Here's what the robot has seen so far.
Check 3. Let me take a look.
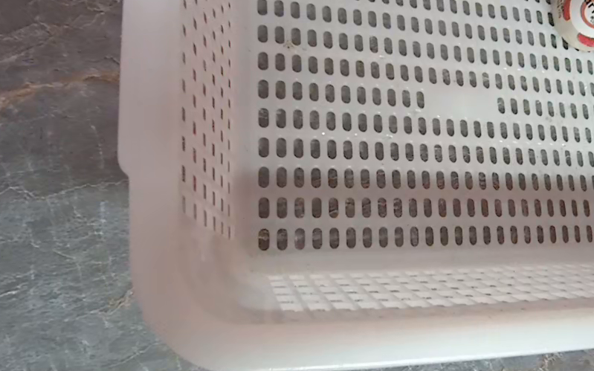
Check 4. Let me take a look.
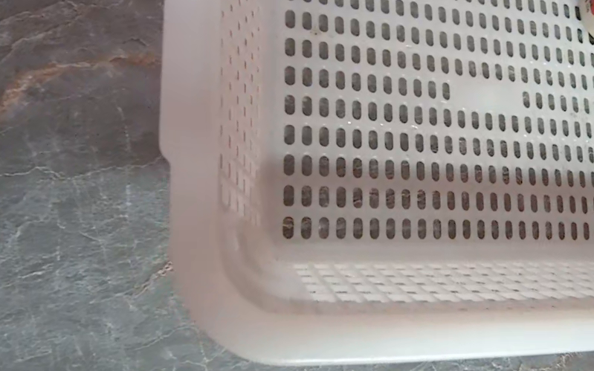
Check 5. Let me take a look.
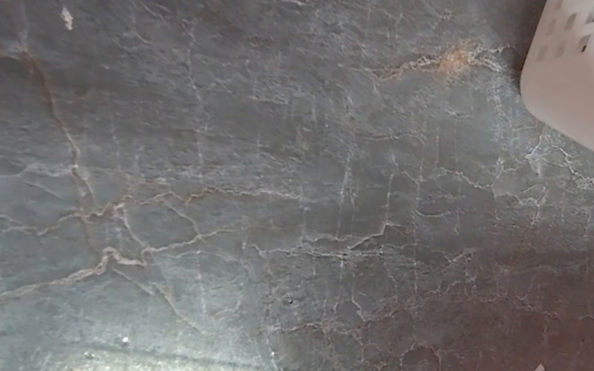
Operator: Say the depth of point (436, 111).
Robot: 21.1 cm
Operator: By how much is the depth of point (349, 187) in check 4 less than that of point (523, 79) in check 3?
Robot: 4.2 cm
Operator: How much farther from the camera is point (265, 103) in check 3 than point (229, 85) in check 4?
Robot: 8.9 cm
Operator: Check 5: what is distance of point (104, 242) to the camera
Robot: 18.4 cm
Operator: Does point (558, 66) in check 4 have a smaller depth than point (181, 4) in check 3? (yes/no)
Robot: no
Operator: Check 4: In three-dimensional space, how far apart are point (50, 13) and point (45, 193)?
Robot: 8.6 cm
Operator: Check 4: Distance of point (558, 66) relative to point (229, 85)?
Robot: 23.4 cm
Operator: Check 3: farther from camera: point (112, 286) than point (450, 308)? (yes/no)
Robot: yes
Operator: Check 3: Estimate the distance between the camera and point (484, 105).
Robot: 30.9 cm
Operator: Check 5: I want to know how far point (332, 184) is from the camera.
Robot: 20.3 cm
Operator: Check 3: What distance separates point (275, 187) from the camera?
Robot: 27.8 cm
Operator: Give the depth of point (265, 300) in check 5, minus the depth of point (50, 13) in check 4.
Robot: -7.2 cm
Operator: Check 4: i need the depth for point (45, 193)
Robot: 26.1 cm
